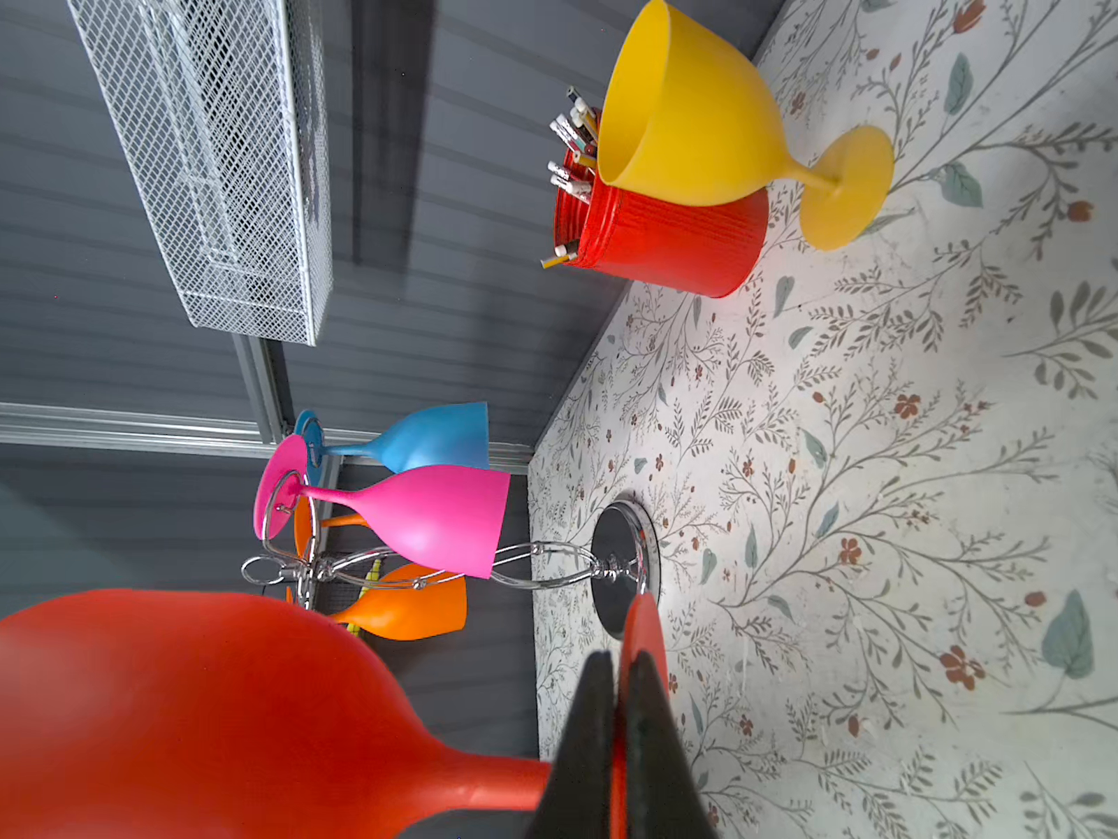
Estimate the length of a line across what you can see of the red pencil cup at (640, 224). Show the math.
True span ≈ 18.2 cm
Opposite edges: (555, 208), (761, 247)
Apparent span = √((761 - 555)² + (247 - 208)²) = 210 px
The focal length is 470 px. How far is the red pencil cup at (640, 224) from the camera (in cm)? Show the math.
Depth = focal length × true span / apparent span = 470 × 18.2 / 210 = 40.7 cm
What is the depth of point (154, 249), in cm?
53.7
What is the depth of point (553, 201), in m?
0.56
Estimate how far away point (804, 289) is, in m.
0.35
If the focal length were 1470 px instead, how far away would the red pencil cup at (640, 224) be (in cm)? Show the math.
Depth = focal length × true span / apparent span = 1470 × 18.2 / 210 = 127.4 cm
